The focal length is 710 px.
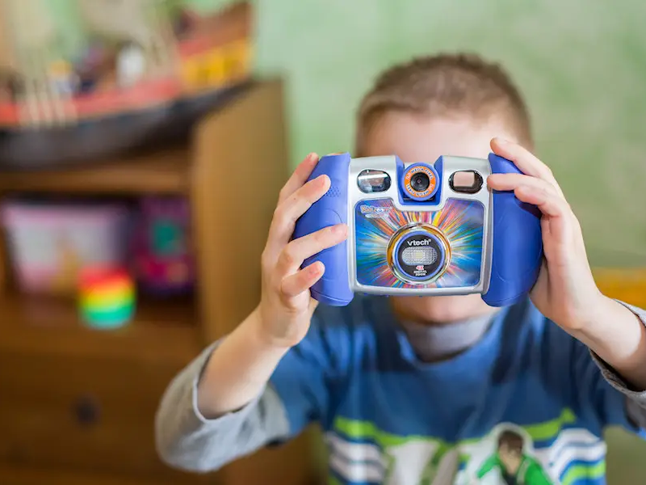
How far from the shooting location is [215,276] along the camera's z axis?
2.73ft

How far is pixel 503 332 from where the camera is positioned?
556 mm

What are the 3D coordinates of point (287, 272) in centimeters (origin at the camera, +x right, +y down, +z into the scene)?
(-2, 2, 42)

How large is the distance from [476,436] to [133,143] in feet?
1.74

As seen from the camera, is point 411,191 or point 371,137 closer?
point 411,191

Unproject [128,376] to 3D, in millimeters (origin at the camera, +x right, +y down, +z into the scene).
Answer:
(-241, 166, 880)

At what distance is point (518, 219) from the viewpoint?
404mm

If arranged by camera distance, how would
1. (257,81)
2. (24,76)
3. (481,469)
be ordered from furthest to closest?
(257,81) → (24,76) → (481,469)

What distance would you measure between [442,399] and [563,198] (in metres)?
0.20

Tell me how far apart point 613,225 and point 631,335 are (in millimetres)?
462

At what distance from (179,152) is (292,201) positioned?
1.64 ft

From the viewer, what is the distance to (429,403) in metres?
0.55

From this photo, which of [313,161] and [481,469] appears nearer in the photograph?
[313,161]

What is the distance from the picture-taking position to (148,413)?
2.93 ft

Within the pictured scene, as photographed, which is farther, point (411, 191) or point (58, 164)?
point (58, 164)

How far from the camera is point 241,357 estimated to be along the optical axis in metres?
0.49

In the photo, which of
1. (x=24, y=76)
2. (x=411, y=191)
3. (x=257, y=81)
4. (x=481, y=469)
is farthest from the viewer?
(x=257, y=81)

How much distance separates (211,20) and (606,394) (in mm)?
661

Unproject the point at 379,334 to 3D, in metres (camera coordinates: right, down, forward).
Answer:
(0.05, 0.07, 0.58)

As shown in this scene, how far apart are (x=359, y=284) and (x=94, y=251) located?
2.01 feet

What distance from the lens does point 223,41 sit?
91 cm

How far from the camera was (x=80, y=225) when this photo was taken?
0.93m

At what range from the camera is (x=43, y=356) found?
895 mm
